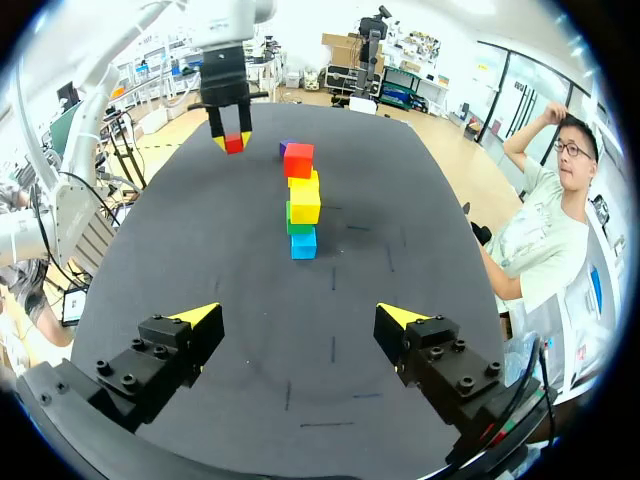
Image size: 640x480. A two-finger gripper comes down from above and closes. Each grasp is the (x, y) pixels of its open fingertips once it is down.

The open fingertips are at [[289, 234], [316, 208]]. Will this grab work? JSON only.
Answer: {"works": false, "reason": "finger_hits_object"}

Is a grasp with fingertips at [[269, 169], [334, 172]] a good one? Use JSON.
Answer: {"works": true}

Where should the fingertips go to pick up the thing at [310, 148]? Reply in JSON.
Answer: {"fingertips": [[272, 171], [330, 171]]}

